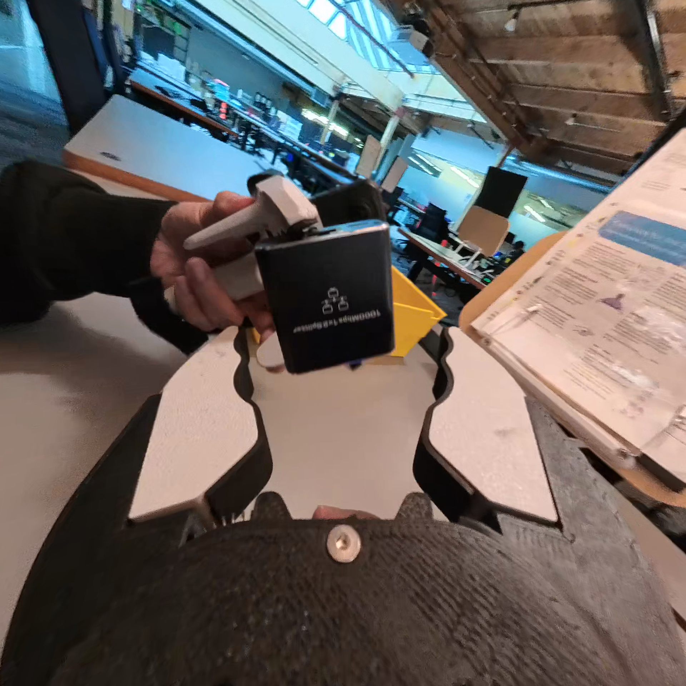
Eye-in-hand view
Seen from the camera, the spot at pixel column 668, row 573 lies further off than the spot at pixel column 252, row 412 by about 27.9 cm.
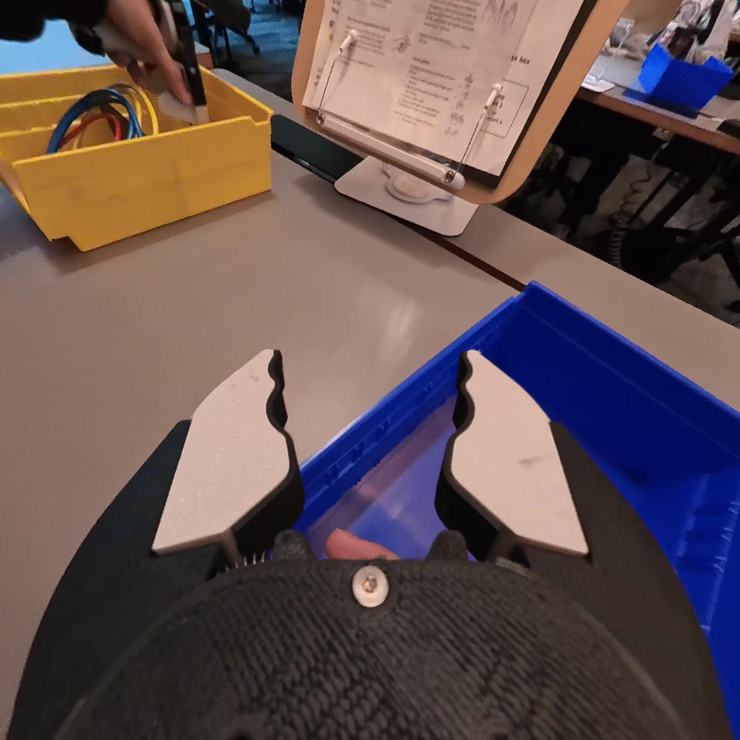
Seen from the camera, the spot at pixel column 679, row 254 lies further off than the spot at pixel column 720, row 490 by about 126.7 cm.
